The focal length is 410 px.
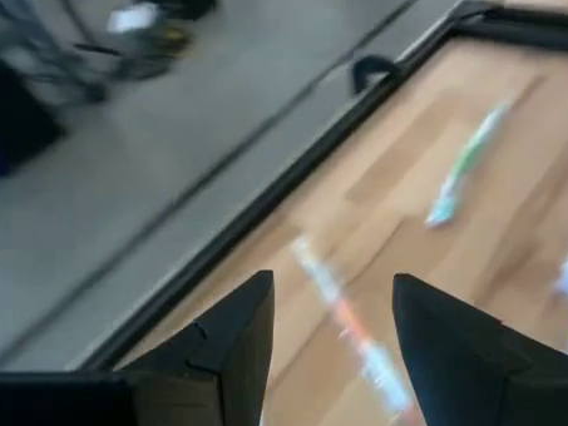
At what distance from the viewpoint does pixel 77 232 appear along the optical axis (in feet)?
6.219

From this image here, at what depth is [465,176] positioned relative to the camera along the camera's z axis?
0.422 meters

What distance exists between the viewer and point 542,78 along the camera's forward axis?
48.9cm

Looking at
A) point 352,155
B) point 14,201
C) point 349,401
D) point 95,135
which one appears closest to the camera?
point 349,401

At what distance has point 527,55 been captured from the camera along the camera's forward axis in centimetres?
52.4

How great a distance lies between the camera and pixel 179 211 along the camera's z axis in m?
1.796

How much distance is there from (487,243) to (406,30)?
2247mm

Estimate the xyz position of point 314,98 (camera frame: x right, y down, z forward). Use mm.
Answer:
(156, -589, 2090)

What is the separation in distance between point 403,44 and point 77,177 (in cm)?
189.4

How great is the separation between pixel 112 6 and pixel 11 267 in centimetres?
245.1

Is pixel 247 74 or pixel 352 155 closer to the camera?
pixel 352 155

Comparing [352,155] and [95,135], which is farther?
[95,135]

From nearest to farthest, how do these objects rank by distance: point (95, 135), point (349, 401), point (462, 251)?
point (349, 401)
point (462, 251)
point (95, 135)

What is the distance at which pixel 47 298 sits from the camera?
1.670 meters

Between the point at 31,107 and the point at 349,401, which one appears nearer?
the point at 349,401

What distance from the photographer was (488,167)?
1.391ft

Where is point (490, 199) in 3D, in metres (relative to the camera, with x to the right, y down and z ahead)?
(0.206, -0.013, 0.397)

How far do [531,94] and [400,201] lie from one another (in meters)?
0.223

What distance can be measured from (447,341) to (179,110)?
8.003 ft

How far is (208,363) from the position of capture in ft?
0.199

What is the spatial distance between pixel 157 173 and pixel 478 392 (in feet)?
6.809

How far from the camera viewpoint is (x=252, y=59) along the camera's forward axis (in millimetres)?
2528

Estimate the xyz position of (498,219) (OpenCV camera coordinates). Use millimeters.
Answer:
(205, 7, 380)
